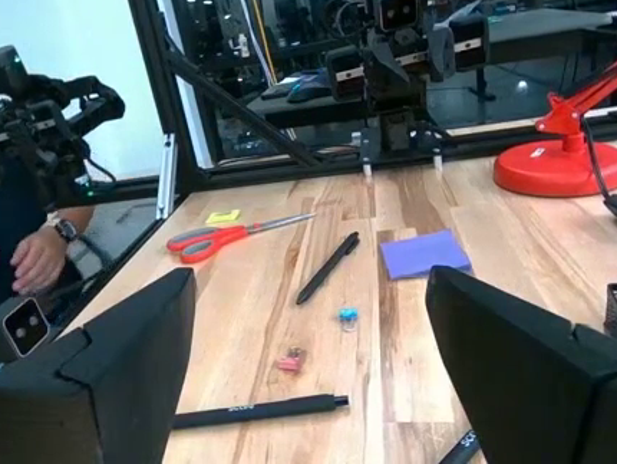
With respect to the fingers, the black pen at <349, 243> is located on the right.
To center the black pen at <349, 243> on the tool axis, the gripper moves 2.8 in to the right and 6.5 in down.
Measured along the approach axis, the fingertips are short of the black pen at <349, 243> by 14.9 in.
